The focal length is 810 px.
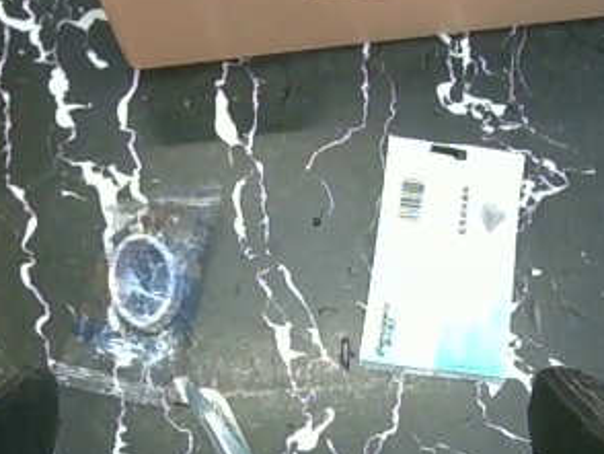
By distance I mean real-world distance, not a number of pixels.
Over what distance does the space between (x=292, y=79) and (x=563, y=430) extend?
0.261 meters

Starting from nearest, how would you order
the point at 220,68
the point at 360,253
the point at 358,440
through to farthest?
the point at 358,440 < the point at 360,253 < the point at 220,68

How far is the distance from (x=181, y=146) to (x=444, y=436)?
0.165 m

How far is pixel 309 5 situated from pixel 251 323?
13.1 cm

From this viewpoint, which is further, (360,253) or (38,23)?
(38,23)

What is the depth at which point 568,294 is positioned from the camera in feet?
1.093

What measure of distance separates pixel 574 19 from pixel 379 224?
13.4 centimetres

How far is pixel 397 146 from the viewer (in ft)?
1.151

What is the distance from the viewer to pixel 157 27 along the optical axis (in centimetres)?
33.5

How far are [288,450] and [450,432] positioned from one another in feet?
0.214

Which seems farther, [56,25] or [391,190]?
[56,25]

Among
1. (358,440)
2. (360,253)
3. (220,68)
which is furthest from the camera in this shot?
(220,68)

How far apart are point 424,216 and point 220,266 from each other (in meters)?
0.087

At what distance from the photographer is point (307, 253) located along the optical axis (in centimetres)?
34.0

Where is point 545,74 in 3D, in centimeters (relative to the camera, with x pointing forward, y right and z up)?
(36.4, 10.9, 6.8)

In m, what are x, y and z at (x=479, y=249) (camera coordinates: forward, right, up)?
(0.335, 0.074, -0.010)

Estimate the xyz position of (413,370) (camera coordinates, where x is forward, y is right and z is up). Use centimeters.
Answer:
(32.2, 4.5, -5.8)

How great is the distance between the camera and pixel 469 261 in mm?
333

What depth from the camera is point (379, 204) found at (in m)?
0.346

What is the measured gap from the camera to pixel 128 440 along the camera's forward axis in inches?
12.49

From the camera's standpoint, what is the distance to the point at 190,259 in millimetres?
338

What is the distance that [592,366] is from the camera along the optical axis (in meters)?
0.324

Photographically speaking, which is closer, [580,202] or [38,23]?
[580,202]
